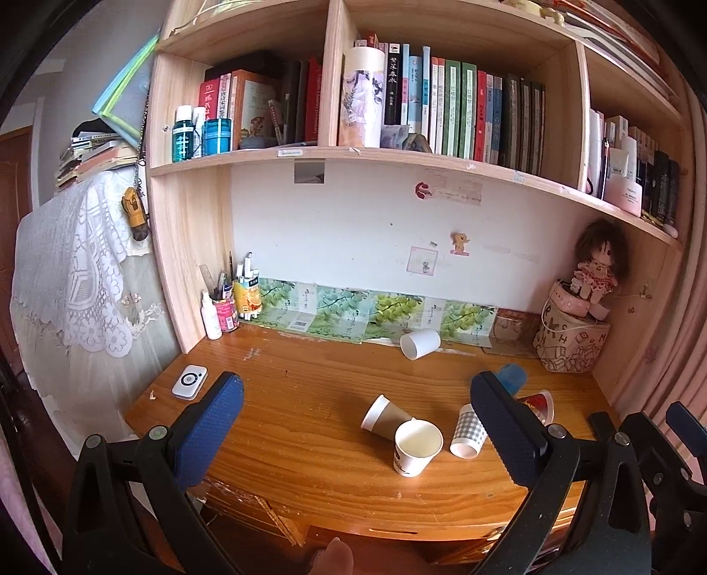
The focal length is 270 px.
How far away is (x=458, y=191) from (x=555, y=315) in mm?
414

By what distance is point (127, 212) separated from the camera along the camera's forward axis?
39.1 centimetres

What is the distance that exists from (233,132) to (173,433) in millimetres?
597

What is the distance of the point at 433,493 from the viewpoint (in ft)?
1.091

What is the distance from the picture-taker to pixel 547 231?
0.569 m

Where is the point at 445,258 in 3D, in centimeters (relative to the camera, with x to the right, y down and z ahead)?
(23.1, -9.6, 66.3)

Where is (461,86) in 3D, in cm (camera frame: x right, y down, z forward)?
(19.4, -37.9, 35.6)

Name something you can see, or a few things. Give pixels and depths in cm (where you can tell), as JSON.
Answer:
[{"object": "plain white cup", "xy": [419, 344], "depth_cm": 61.8}, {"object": "red-patterned cup", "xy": [539, 404], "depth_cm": 39.9}, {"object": "wooden desk", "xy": [308, 464], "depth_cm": 37.9}, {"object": "blue cup", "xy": [513, 377], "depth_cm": 50.2}, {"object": "doll", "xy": [594, 278]}, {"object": "grey checked cup", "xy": [469, 430], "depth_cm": 38.7}]

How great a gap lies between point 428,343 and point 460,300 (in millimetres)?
164

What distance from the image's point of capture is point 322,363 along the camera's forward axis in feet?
2.021

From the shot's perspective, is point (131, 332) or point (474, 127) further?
point (131, 332)

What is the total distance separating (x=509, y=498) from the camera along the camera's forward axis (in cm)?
30.0

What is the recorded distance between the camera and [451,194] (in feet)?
1.939

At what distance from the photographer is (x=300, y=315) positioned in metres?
0.791

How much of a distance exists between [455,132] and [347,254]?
0.412 meters

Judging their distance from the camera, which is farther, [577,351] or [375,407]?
[577,351]

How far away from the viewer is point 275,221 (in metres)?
0.705

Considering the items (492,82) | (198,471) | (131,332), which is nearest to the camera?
(198,471)
